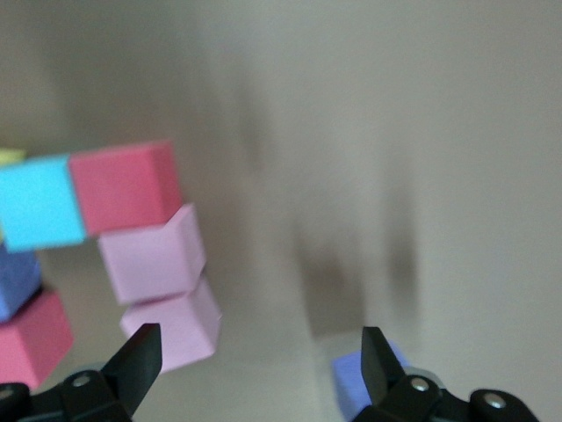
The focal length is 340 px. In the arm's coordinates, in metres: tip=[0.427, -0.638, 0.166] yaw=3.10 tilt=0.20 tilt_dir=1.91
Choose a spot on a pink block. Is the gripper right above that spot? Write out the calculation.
Pink block: at (156, 261)
Going straight down, the gripper lands at: (259, 231)
Offset right in the image ≈ -0.081 m
Offset up in the image ≈ -0.002 m
Image right, in the arm's axes = (cos(yaw), sin(yaw)) = (cos(3.10), sin(3.10)) = (-0.999, 0.042)
Image up, in the arm's axes = (-sin(yaw), cos(yaw)) = (-0.042, -0.999)
Move = offset right × image right + offset up × image up = -0.081 × (-0.999, 0.042) + (-0.002) × (-0.042, -0.999) = (0.081, -0.001) m
Goal = tip + move = (0.427, -0.638) + (0.081, -0.001) = (0.508, -0.639) m
Distance to move = √(0.081² + (-0.001)²) = 0.081 m
Lined up (within 0.02 m)? 0.081 ≥ 0.02, so no
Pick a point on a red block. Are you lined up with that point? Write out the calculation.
Red block: at (127, 185)
Going straight down, the gripper lands at: (259, 231)
Offset right in the image ≈ -0.096 m
Offset up in the image ≈ 0.059 m
Image right, in the arm's axes = (cos(yaw), sin(yaw)) = (cos(3.10), sin(3.10)) = (-0.999, 0.042)
Image up, in the arm's axes = (-sin(yaw), cos(yaw)) = (-0.042, -0.999)
Move = offset right × image right + offset up × image up = -0.096 × (-0.999, 0.042) + 0.059 × (-0.042, -0.999) = (0.093, -0.063) m
Goal = tip + move = (0.427, -0.638) + (0.093, -0.063) = (0.520, -0.701) m
Distance to move = √(0.093² + (-0.063)²) = 0.112 m
Lined up (within 0.02 m)? 0.112 ≥ 0.02, so no
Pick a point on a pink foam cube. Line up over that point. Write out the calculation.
Pink foam cube: at (188, 318)
Going straight down, the gripper lands at: (259, 231)
Offset right in the image ≈ -0.062 m
Offset up in the image ≈ -0.055 m
Image right, in the arm's axes = (cos(yaw), sin(yaw)) = (cos(3.10), sin(3.10)) = (-0.999, 0.042)
Image up, in the arm's axes = (-sin(yaw), cos(yaw)) = (-0.042, -0.999)
Move = offset right × image right + offset up × image up = -0.062 × (-0.999, 0.042) + (-0.055) × (-0.042, -0.999) = (0.064, 0.052) m
Goal = tip + move = (0.427, -0.638) + (0.064, 0.052) = (0.491, -0.586) m
Distance to move = √(0.064² + 0.052²) = 0.082 m
Lined up before moving (within 0.02 m)? 0.082 ≥ 0.02, so no
